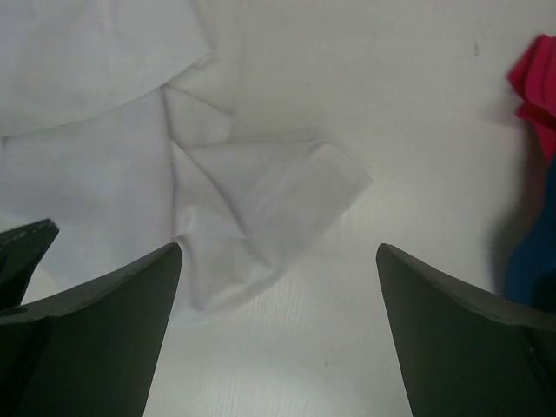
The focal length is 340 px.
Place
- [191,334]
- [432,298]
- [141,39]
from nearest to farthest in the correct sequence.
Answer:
[432,298], [141,39], [191,334]

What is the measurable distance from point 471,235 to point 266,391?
0.859 feet

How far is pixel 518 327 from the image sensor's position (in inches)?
2.54

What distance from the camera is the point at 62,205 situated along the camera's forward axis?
1.025 ft

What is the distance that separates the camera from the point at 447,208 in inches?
13.20

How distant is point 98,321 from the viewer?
0.085 meters

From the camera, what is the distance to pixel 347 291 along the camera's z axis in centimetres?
33.8

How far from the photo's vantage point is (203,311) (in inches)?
13.06

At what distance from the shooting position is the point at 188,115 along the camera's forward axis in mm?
309

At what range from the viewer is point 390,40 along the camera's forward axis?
31.6cm

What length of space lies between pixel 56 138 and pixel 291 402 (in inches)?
13.54

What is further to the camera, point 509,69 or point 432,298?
point 509,69

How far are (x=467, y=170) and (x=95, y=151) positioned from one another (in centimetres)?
35.6

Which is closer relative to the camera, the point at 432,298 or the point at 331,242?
the point at 432,298

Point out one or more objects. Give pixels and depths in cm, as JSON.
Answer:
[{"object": "folded sleeve", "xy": [261, 208], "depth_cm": 32.2}, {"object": "magenta", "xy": [534, 87], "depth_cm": 30.5}]

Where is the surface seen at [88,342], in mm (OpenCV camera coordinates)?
(-46, 31, 81)

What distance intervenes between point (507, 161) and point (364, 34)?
188 millimetres

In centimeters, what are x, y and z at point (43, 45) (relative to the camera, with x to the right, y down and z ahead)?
(-20.9, -14.9, 29.8)
